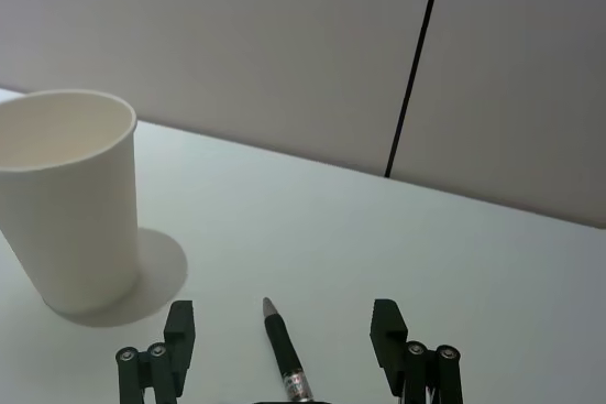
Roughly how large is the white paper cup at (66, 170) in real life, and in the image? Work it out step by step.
Actual span ≈ 12.7 cm
Edges: (20, 98), (136, 279)
Apparent span = √((136 − 20)² + (279 − 98)²) = 215 px
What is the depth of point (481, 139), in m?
0.36
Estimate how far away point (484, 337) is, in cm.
26.5
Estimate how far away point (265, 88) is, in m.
0.41
